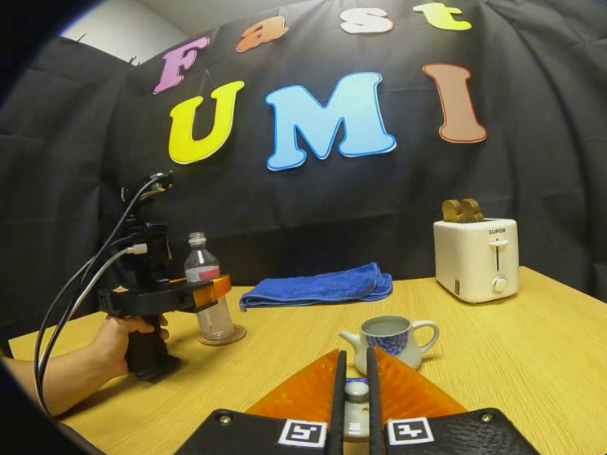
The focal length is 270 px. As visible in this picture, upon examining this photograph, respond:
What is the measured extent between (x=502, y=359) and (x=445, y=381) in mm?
78

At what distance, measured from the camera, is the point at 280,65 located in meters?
0.709

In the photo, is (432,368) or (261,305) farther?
(261,305)

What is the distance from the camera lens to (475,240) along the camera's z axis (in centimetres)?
36.0

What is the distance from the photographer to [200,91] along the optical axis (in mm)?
786

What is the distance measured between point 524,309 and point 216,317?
0.505 m

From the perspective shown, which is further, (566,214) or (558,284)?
(566,214)

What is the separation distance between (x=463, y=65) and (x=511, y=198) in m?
0.497

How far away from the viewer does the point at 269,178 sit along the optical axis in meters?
0.705

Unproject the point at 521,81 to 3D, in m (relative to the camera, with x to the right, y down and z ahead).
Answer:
(0.631, -0.543, 0.466)

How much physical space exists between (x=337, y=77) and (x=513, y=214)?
670 millimetres

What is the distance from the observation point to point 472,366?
20.3cm

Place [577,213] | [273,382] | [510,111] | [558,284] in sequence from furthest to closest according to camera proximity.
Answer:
[510,111] → [577,213] → [558,284] → [273,382]

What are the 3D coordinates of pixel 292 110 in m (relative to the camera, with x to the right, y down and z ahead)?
(-0.046, -0.380, 0.685)

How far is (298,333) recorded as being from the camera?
39.5 cm

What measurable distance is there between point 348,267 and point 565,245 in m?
0.621

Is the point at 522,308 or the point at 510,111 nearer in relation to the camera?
the point at 522,308

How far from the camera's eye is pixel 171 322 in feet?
1.634

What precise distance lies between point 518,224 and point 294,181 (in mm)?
624

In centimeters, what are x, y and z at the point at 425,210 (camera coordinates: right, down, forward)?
(29.9, -5.0, 59.4)

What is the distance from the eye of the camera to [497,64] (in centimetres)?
49.9

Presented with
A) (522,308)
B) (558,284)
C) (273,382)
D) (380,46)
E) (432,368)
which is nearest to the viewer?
(432,368)

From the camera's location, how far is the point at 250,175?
0.721m
